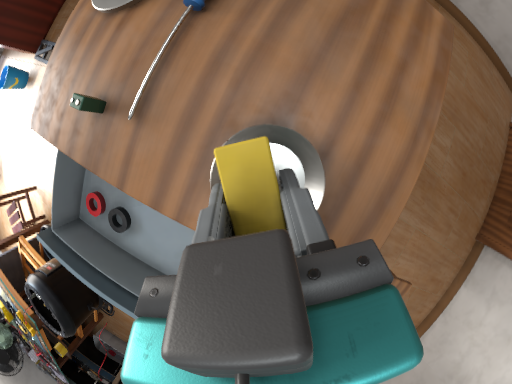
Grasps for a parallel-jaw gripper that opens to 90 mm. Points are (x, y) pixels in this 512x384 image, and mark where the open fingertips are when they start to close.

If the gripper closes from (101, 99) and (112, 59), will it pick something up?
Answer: No

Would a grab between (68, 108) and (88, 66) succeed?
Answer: No

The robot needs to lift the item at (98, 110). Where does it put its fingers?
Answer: [[86, 119], [97, 89]]

